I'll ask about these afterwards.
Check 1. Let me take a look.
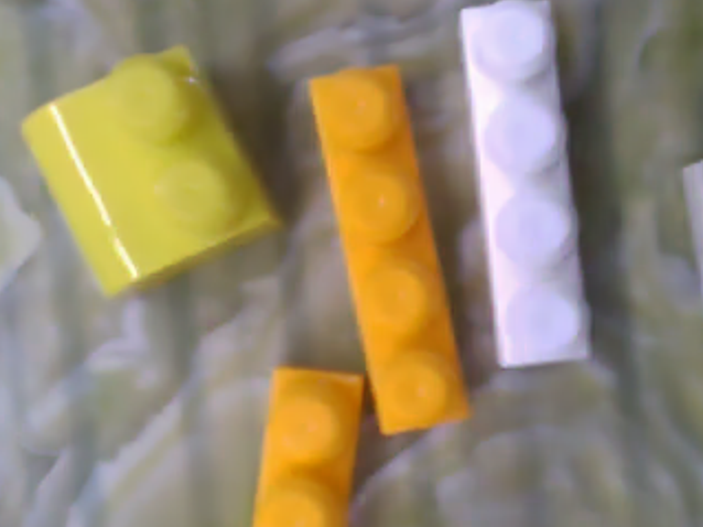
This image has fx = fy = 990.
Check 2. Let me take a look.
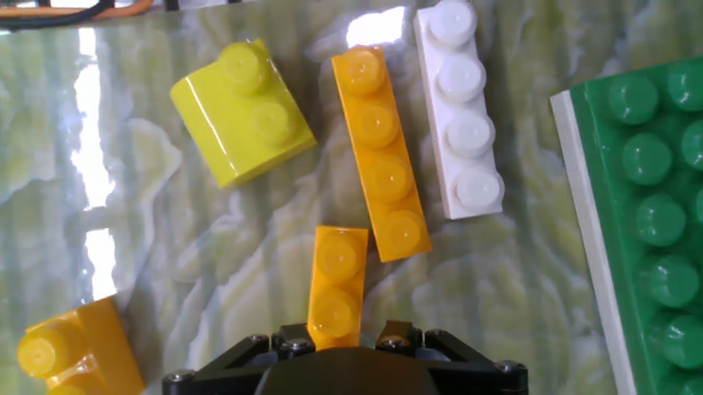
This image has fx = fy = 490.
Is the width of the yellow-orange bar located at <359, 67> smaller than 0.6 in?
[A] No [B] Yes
A
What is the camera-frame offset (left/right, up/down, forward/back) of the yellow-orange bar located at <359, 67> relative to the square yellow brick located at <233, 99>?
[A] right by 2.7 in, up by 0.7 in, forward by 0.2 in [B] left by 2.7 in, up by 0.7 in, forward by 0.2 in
A
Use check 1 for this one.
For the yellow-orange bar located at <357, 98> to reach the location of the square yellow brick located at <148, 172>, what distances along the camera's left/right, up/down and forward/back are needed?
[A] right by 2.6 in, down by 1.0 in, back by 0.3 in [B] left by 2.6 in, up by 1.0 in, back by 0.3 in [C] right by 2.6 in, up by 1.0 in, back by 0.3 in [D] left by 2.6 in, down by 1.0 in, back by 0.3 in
D
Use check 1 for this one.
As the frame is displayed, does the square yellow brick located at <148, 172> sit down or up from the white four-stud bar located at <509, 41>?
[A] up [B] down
B
